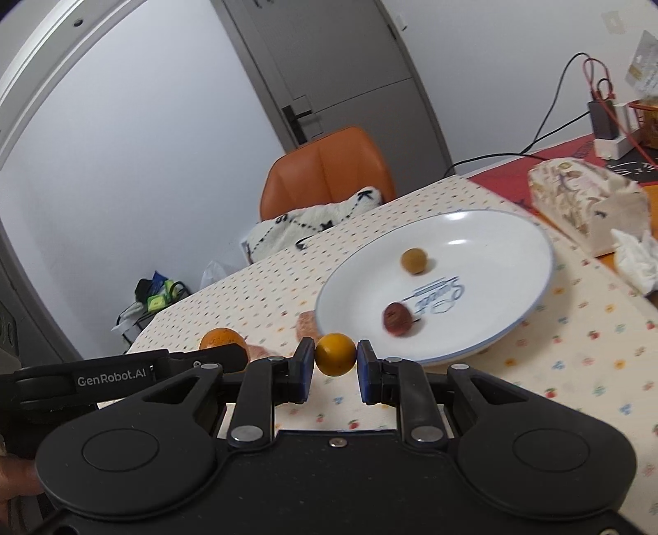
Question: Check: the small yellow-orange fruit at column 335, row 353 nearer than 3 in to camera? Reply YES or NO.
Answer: NO.

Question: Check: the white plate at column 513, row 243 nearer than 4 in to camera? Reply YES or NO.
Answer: NO.

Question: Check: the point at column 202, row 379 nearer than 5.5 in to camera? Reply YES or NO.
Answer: YES.

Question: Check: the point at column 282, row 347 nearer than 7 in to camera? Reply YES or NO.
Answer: NO.

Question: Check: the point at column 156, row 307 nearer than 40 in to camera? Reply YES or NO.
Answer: NO.

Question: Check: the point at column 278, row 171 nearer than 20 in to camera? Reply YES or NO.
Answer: NO.

